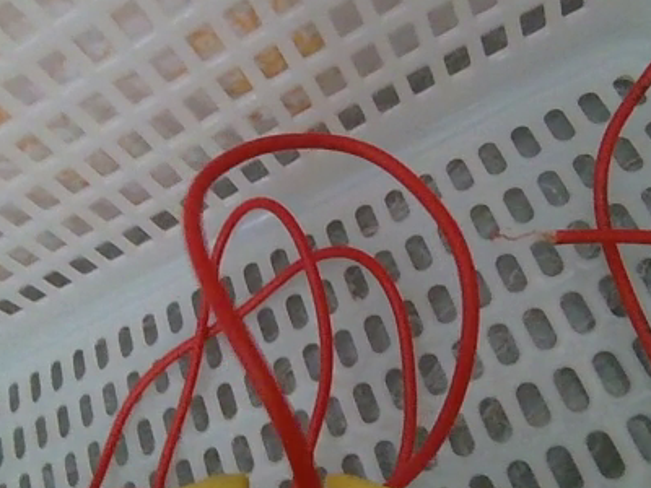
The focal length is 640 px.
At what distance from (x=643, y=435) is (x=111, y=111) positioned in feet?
0.484

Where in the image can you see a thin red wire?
(306, 139)

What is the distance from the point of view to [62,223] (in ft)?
0.607

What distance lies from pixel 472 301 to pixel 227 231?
7.4 cm

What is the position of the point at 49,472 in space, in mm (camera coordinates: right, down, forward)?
(-87, 72, 193)

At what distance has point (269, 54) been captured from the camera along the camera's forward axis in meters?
0.160

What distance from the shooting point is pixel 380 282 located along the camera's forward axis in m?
0.166

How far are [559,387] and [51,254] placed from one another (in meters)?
0.150

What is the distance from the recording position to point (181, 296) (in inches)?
7.64

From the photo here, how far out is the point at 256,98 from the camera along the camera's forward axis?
0.169m

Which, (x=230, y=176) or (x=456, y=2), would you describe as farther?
(x=230, y=176)

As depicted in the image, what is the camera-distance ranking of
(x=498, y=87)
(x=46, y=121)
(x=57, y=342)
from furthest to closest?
(x=57, y=342) > (x=498, y=87) > (x=46, y=121)

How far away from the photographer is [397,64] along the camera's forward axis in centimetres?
17.3

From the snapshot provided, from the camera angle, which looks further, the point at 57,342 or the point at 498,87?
the point at 57,342

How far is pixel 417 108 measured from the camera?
180 millimetres

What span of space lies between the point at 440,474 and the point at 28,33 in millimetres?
139

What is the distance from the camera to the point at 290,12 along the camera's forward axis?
15.3 centimetres

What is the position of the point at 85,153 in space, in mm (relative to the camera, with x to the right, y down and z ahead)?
(-65, -24, 168)
